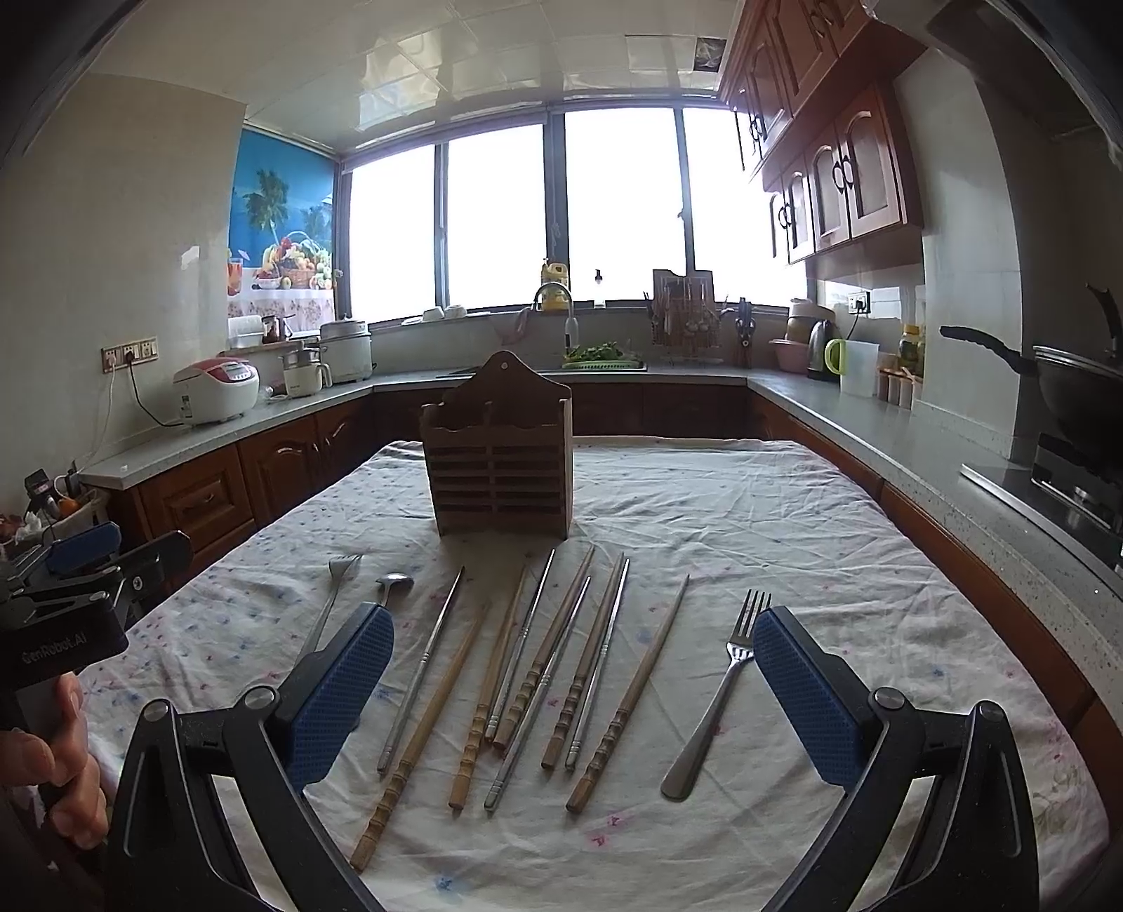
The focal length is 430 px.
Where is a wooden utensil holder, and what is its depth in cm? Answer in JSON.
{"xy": [497, 441], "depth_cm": 40.9}
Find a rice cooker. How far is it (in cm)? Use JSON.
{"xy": [216, 387], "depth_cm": 99.5}
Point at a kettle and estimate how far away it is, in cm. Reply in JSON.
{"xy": [825, 330], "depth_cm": 127.8}
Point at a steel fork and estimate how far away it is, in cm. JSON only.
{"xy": [680, 780], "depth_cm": 17.3}
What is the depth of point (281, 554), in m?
0.397
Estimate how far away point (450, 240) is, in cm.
205.3
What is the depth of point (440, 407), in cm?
44.3
